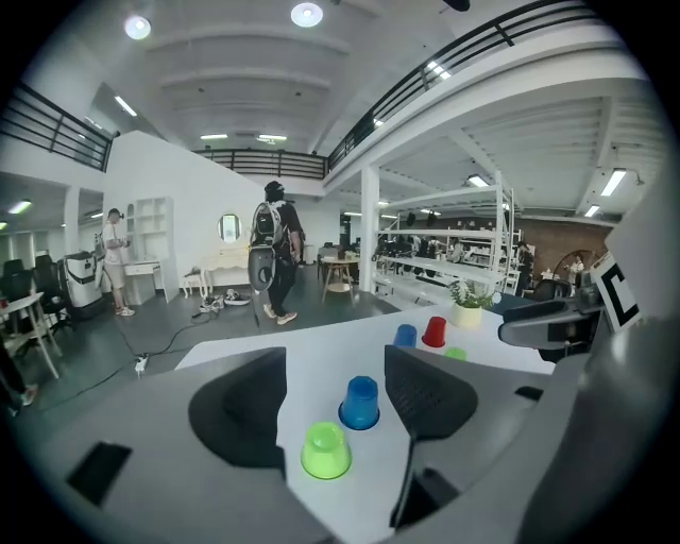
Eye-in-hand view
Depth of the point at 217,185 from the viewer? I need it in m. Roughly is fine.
~2.6 m
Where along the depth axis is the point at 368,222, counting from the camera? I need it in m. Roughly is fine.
~2.8 m
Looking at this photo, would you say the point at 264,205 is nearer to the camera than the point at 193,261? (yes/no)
Yes
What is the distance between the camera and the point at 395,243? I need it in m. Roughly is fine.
~2.6 m
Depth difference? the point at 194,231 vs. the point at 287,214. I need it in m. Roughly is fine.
~0.9 m
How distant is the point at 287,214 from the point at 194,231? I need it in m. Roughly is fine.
~2.5 m
